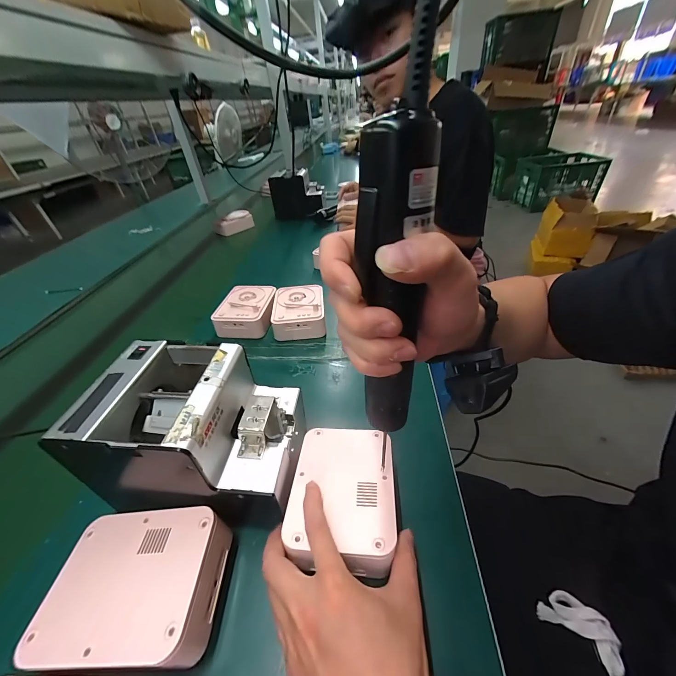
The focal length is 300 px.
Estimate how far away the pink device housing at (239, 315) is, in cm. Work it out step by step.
Endpoints: (211, 316), (271, 316)
True size ≈ 12.0 cm
Size in pixels = 271 - 211 = 60 px
Distance = focal length * true size / size in pixels = 300 * 12.0 / 60 = 60.0 cm
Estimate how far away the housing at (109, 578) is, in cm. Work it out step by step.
Endpoints: (20, 638), (210, 636)
True size ≈ 15.8 cm
Size in pixels = sqrt((210 - 20)^2 + (638 - 636)^2) = 190 px
Distance = focal length * true size / size in pixels = 300 * 15.8 / 190 = 24.9 cm
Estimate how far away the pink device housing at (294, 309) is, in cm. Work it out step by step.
Endpoints: (298, 285), (298, 340)
True size ≈ 10.7 cm
Size in pixels = 340 - 285 = 55 px
Distance = focal length * true size / size in pixels = 300 * 10.7 / 55 = 58.4 cm
